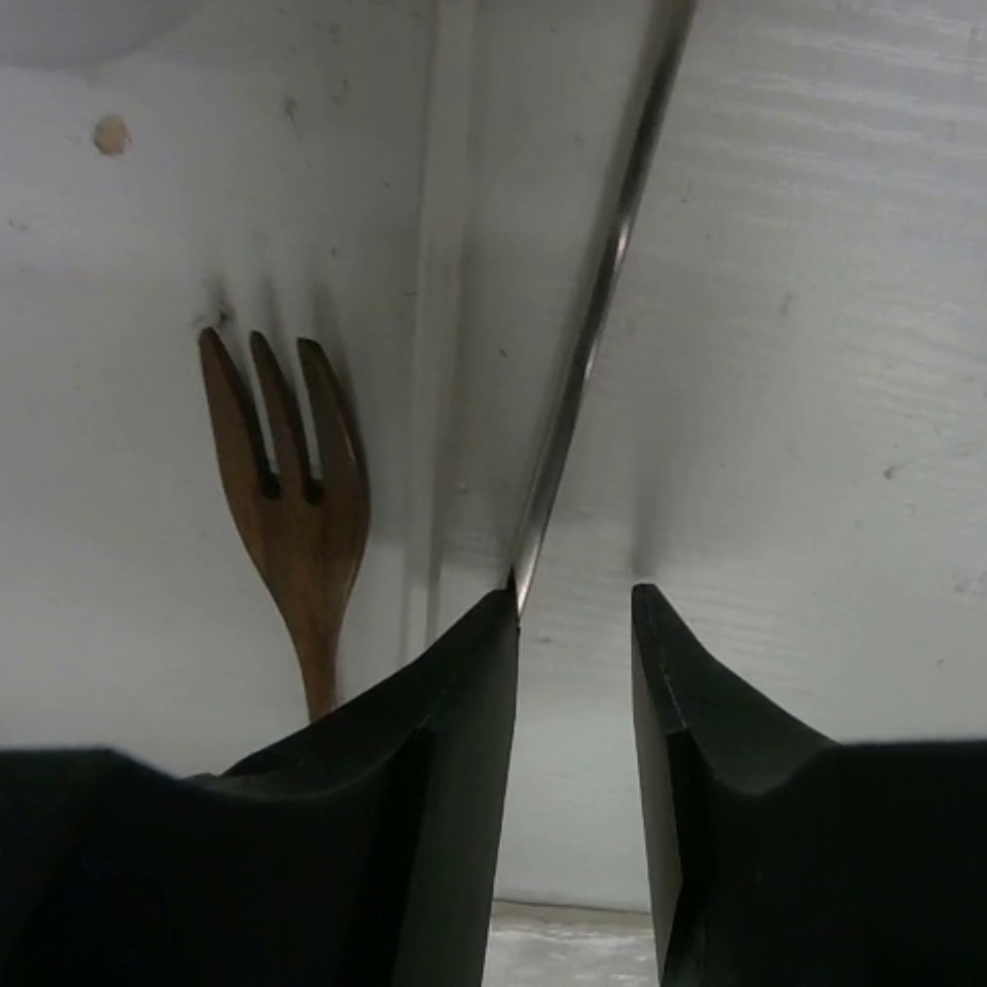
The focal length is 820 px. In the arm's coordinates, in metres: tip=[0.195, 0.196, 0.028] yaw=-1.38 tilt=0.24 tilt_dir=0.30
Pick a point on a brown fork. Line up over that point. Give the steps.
Brown fork: pixel (303, 525)
Where the gripper would land: (575, 581)
Error right in the image ≈ -0.047 m
Error up in the image ≈ 0.017 m
Image right, in the arm's axes = (cos(yaw), sin(yaw)) = (cos(-1.38), sin(-1.38)) = (0.190, -0.982)
Image up, in the arm's axes = (-sin(yaw), cos(yaw)) = (0.982, 0.190)
Move = error right · image right + error up · image up = -0.047 · (0.190, -0.982) + 0.017 · (0.982, 0.190) = (0.008, 0.049) m
Target = tip + move = (0.195, 0.196) + (0.008, 0.049) = (0.203, 0.245) m
Distance to move = √(0.008² + 0.049²) = 0.050 m
Lined up before moving (within 0.02 m)? 0.050 ≥ 0.02, so no
